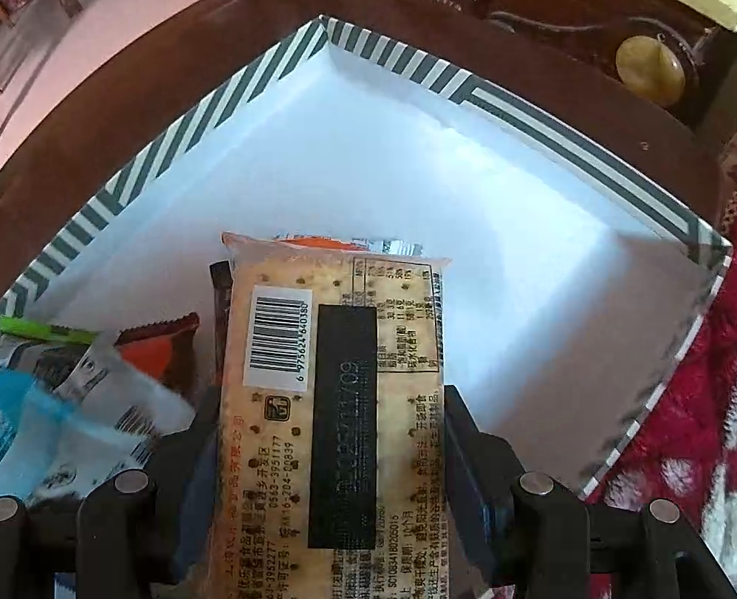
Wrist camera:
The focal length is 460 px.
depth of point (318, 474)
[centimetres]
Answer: The camera is 9.7 centimetres from point (318, 474).
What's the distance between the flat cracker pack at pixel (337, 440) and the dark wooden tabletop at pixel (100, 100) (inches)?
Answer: About 12.7 inches.
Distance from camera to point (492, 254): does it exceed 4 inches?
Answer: Yes
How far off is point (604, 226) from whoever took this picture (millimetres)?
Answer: The camera is 167 millimetres from point (604, 226).
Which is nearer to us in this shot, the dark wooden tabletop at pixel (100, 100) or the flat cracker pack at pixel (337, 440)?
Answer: The flat cracker pack is in front.
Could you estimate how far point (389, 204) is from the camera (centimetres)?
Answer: The depth is 19.0 centimetres.
